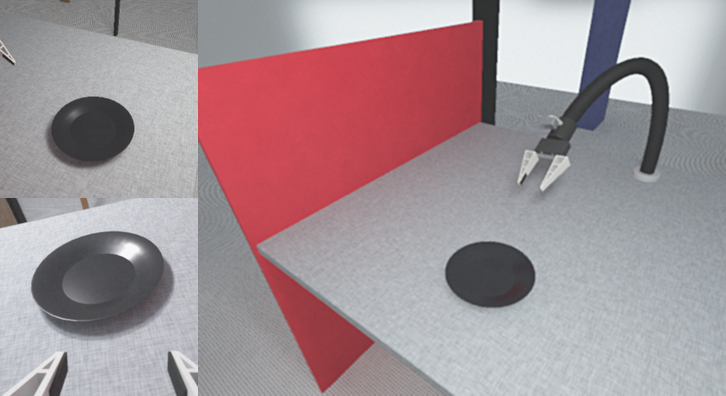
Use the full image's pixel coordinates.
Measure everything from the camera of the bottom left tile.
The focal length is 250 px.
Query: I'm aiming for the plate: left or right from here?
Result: Left.
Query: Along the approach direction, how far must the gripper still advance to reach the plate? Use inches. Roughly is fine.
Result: Approx. 11 inches.
